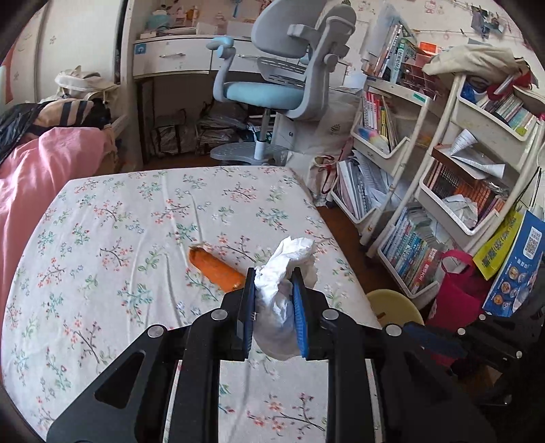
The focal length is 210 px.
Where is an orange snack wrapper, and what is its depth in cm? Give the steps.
Pixel: (214, 268)
Endpoints: (208, 279), (221, 259)
Size in the image = √((221 - 208)² + (279 - 259)²) = 24 px
True size ≈ 2.6 cm
Depth = focal length · true size / size in the image = 210 · 2.6 / 24 = 22.8 cm
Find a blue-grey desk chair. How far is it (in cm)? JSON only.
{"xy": [279, 85], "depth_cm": 60.7}
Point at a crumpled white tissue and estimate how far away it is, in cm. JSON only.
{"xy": [284, 272], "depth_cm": 10.4}
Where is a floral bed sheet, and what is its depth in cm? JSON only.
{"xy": [102, 238], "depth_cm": 22.0}
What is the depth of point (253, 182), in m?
0.366
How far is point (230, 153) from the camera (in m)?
0.981
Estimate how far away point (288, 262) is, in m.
0.109
